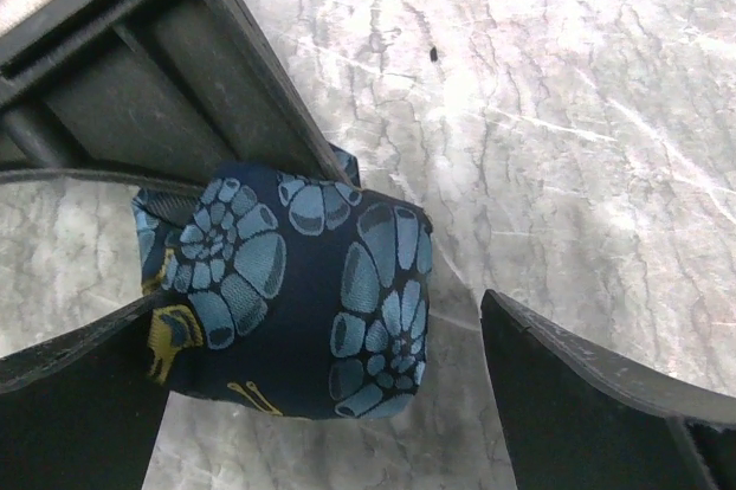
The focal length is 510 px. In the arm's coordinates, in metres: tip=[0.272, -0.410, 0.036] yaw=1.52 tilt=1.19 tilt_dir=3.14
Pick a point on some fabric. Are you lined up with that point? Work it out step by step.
Fabric: at (290, 270)
Where the gripper would land if it went straight down: (332, 300)
Gap right in the image ≈ -0.004 m
Gap up in the image ≈ 0.000 m
Image right, in the arm's axes = (cos(yaw), sin(yaw)) = (cos(1.52), sin(1.52)) = (0.051, 0.999)
Image up, in the arm's axes = (-sin(yaw), cos(yaw)) = (-0.999, 0.051)
Move = gap right × image right + gap up × image up = -0.004 × (0.051, 0.999) + 0.000 × (-0.999, 0.051) = (0.000, -0.004) m
Goal = tip + move = (0.272, -0.410) + (0.000, -0.004) = (0.272, -0.414) m
Distance to move = √(0.000² + (-0.004)²) = 0.004 m
Lined up (within 0.02 m)? 0.004 < 0.02, so yes
